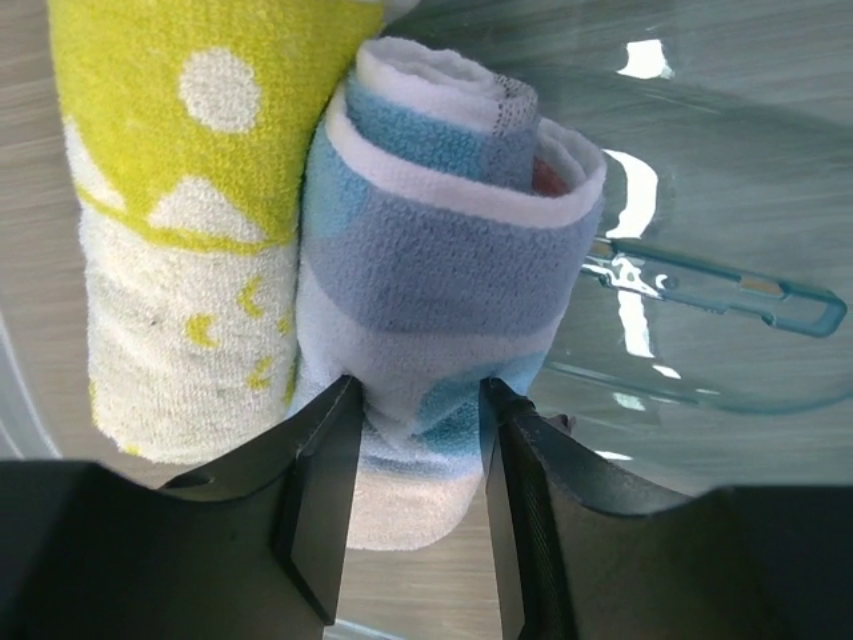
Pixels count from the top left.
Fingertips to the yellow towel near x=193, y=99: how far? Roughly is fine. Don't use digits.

Nine centimetres

